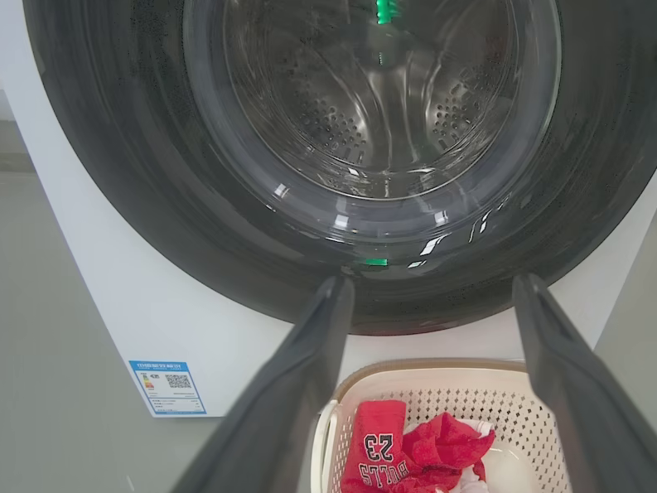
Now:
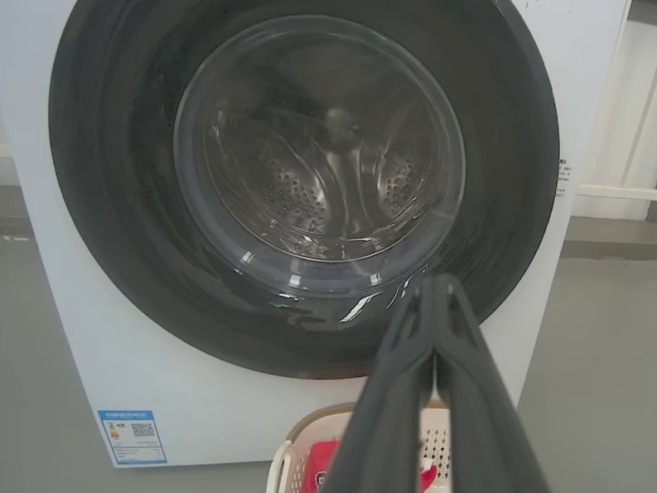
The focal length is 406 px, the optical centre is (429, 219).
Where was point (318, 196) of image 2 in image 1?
[358, 126]
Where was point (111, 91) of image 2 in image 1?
out of view
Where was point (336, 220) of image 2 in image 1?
[380, 153]
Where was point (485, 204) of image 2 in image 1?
[577, 133]
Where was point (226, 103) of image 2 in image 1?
[246, 0]
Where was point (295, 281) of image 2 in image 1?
[342, 222]
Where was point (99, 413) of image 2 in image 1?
[131, 364]
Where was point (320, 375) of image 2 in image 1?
[367, 332]
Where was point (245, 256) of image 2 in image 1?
[279, 196]
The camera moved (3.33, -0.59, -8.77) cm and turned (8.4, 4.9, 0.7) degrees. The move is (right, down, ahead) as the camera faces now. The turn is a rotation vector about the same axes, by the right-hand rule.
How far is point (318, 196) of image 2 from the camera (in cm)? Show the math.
Match in image 1: (358, 126)
Lens distortion: small
Corrected for the turn = (358, 126) rotated by (-8.4, -4.9, -0.7) degrees = (323, 187)
Disparity in y = 187 - 196 = -9 px, too small to triangulate
Depth by eye ≈ 49.1 cm
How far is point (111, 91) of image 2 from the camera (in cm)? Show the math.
Match in image 1: out of view, so can't triangulate
Depth by eye ≈ 34.7 cm
